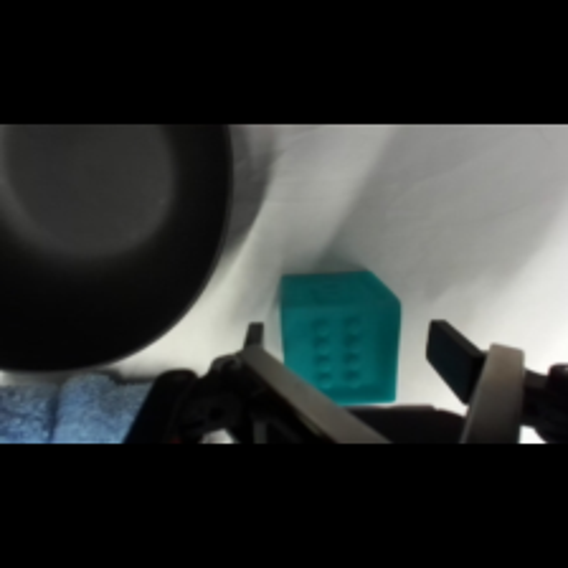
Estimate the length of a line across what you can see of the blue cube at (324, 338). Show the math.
Real size ≈ 5.2 cm
Endpoints: (282, 338), (399, 338)
Size in pixels = 399 - 282 = 117 px
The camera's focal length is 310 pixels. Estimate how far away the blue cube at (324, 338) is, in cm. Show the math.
Distance from the camera = focal length * real size / size in pixels = 310 * 5.2 / 117 = 13.8 cm
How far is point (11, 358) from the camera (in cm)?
13.3
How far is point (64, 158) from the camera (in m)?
0.162
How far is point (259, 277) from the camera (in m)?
0.182
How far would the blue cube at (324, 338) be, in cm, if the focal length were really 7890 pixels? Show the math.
Distance from the camera = focal length * real size / size in pixels = 7890 * 5.2 / 117 = 350.7 cm
